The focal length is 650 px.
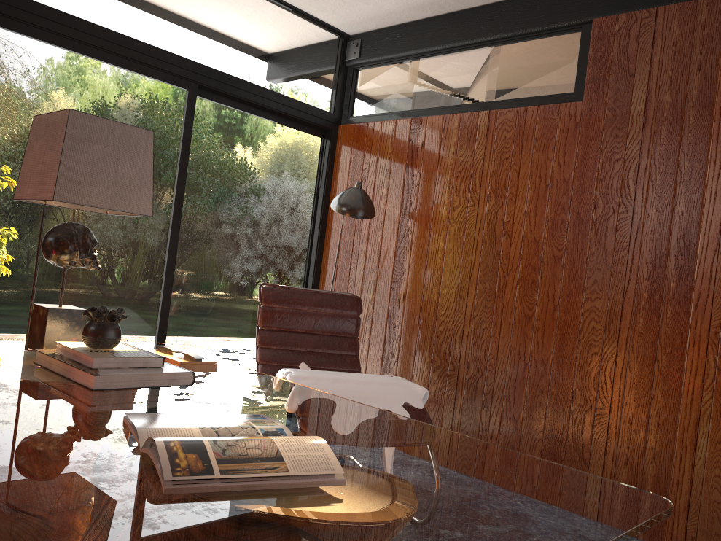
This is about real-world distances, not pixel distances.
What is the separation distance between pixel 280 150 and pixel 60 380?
2656mm

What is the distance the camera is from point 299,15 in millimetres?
4014

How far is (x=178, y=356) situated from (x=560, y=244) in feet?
6.49

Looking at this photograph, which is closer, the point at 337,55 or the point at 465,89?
the point at 465,89

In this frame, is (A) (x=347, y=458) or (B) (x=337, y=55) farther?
(B) (x=337, y=55)

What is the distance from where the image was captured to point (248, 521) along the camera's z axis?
2.90 feet

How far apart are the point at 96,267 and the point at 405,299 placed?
2.06 metres

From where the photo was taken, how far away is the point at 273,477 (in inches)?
41.0

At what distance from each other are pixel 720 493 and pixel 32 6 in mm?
3590

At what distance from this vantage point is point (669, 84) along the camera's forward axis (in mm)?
2891

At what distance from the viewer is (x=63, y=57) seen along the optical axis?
3006 millimetres

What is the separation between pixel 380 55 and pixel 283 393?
9.48ft

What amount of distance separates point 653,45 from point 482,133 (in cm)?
93

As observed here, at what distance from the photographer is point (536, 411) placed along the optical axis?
10.4 feet

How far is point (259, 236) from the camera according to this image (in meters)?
3.98

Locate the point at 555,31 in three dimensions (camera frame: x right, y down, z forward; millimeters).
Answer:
(1005, -1228, 3320)

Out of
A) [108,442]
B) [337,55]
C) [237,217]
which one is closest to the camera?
[108,442]

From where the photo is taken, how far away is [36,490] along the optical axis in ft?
2.96

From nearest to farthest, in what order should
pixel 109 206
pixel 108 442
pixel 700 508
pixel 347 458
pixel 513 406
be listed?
pixel 108 442
pixel 347 458
pixel 109 206
pixel 700 508
pixel 513 406

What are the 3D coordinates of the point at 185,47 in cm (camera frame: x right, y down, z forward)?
(-94, -119, 346)

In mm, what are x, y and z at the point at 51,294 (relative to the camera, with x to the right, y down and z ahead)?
(-1463, 116, 3059)

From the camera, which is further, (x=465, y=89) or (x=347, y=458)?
(x=465, y=89)

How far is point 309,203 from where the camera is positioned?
14.0 ft
